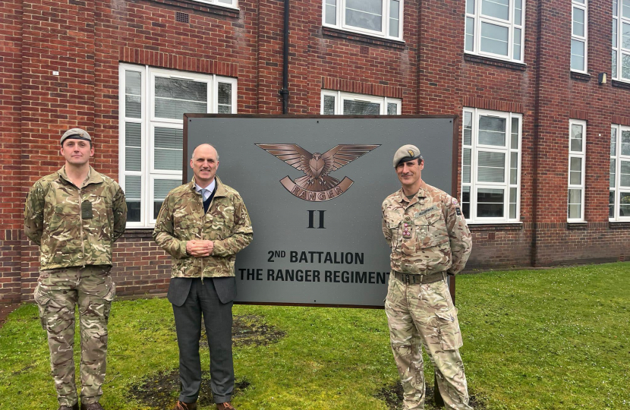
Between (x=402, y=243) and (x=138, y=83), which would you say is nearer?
(x=402, y=243)

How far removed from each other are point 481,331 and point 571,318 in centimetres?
168

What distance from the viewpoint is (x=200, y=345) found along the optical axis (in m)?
4.75

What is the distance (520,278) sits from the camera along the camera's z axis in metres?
8.82

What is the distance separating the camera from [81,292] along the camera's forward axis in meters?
3.09

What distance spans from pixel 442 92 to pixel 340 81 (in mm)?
2437

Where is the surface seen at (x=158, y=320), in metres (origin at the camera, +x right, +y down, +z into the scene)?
(-2.03, 1.50, 5.56)

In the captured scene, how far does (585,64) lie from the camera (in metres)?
11.2

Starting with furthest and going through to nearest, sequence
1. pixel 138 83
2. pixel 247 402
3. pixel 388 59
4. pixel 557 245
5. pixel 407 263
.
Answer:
1. pixel 557 245
2. pixel 388 59
3. pixel 138 83
4. pixel 247 402
5. pixel 407 263

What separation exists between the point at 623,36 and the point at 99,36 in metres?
13.1

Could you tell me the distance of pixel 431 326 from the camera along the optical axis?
2.79 meters

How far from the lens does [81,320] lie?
3.10 meters

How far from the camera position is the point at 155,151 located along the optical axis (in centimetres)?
718

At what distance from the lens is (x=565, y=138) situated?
418 inches

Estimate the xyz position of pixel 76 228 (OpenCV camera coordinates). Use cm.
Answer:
(-172, 17, 309)

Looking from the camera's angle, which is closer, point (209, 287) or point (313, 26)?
point (209, 287)

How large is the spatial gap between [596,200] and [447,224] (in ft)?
34.7

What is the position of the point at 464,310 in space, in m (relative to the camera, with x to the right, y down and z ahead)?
(2.17, 1.53, 6.21)

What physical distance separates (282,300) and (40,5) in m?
5.80

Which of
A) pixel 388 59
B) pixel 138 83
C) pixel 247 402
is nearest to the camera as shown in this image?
pixel 247 402

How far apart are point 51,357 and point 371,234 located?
8.40 ft

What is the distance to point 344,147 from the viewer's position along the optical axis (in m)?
3.64
